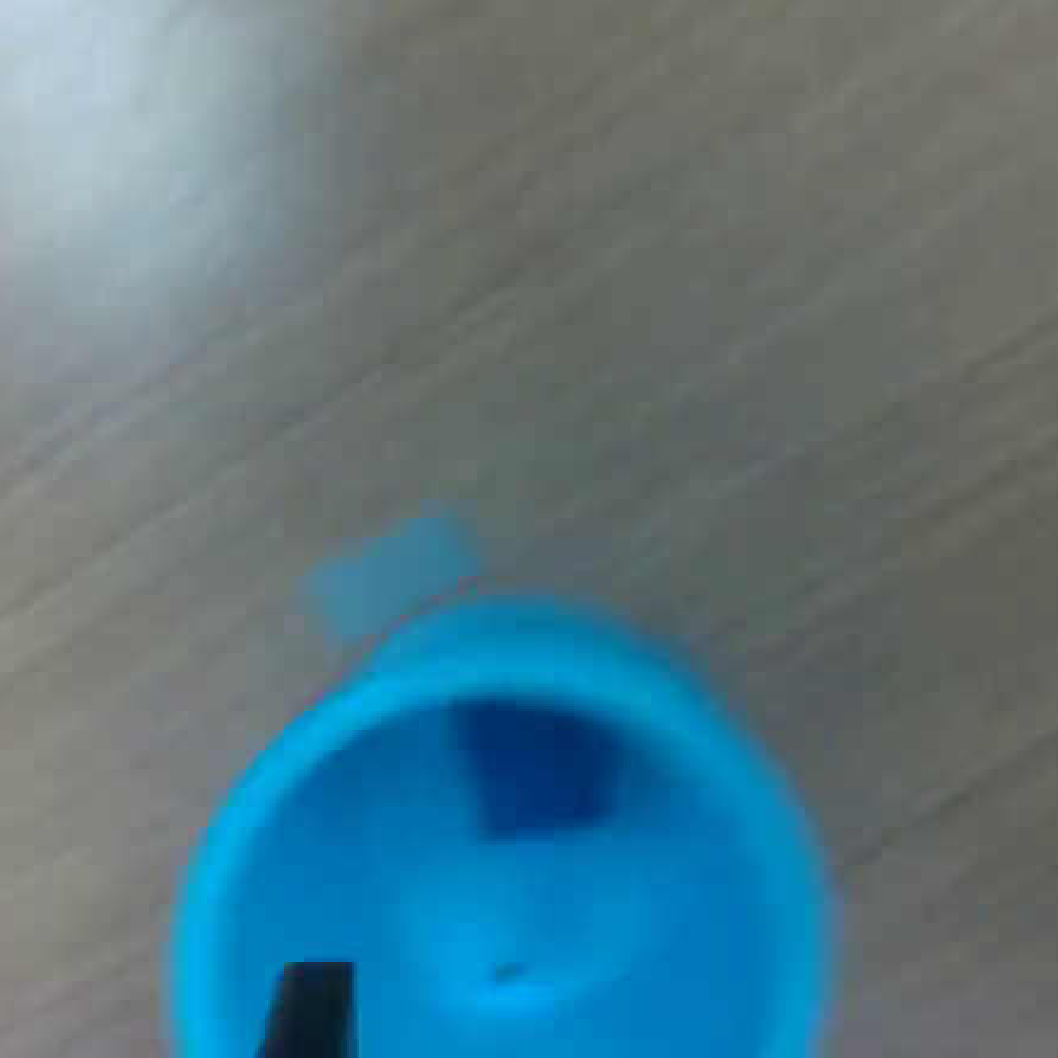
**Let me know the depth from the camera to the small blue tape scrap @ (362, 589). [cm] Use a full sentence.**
Seen from the camera, the small blue tape scrap @ (362, 589) lies at a depth of 29.5 cm.

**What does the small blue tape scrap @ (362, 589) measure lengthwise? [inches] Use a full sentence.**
Measured end to end, the small blue tape scrap @ (362, 589) is approximately 1.4 in.

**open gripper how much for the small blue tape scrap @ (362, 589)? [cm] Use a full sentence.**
Measured across, the small blue tape scrap @ (362, 589) comes to 1.7 cm.

